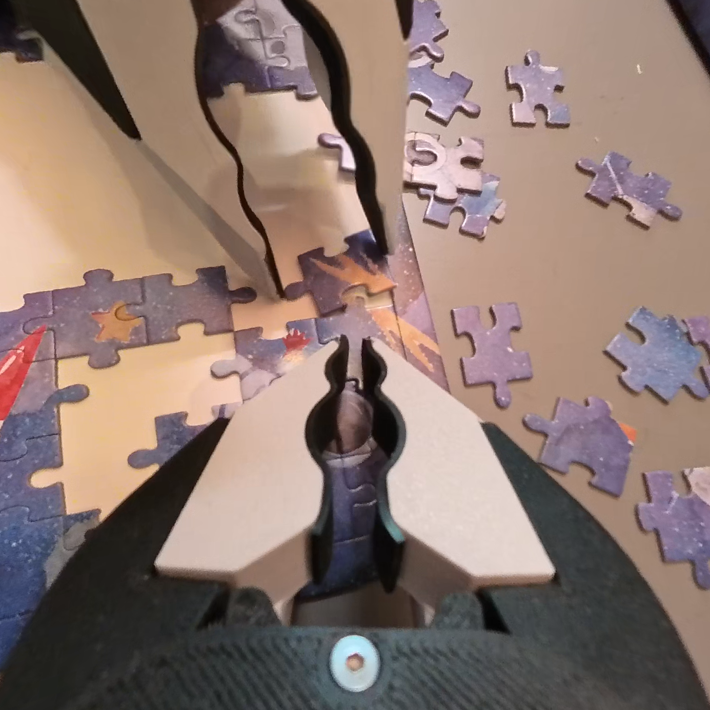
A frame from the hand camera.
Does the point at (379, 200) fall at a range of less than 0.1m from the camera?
no
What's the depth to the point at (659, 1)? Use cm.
22.3cm
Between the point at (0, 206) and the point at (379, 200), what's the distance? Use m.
0.148m
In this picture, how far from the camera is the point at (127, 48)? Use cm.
10.7cm
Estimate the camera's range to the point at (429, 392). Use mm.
104mm
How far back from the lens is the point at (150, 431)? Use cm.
14.7cm
